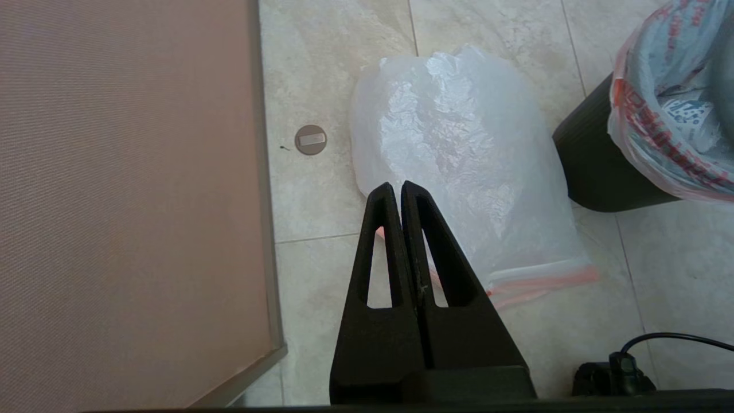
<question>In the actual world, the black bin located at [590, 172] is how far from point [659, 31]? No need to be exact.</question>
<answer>Roughly 21 centimeters</answer>
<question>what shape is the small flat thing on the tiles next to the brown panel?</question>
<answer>It's round, like a disc, with a lighter rectangle in the middle.</answer>
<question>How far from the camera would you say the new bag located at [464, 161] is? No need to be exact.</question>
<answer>Roughly 54 centimeters</answer>
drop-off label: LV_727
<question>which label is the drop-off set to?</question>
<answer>It's set to LV_727.</answer>
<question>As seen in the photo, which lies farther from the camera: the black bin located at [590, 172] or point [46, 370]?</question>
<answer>The black bin located at [590, 172]</answer>
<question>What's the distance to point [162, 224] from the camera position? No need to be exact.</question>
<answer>Roughly 34 centimeters</answer>
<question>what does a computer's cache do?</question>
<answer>It keeps recently or often used data close by so it can be reached faster.</answer>
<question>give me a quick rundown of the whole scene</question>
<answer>Looking down past a black two-finger gripper at a beige tiled floor with a translucent plastic bag on it. A dark lined bin is on the right, with a black cable below it, and a large brown panel fills the left side. A small round disc lies on the tiles between the panel and the bag.</answer>
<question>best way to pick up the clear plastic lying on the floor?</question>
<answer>Pinch a loose fold and lift slowly, since thin plastic can slip or tear.</answer>
